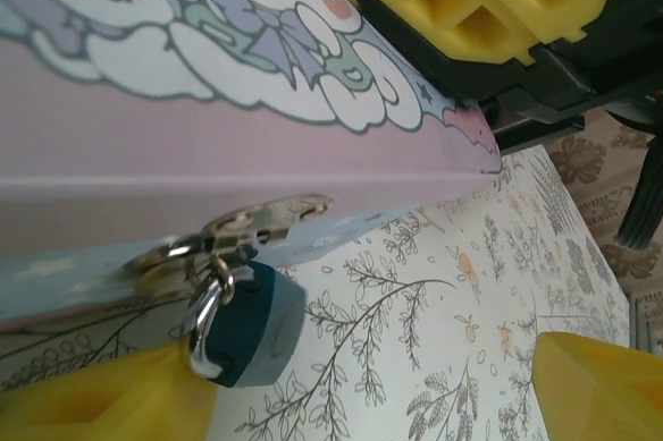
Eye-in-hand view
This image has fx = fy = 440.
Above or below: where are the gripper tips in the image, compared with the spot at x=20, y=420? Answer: above
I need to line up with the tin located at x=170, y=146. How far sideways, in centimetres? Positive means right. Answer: -2.2
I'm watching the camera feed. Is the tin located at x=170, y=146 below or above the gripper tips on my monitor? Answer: above
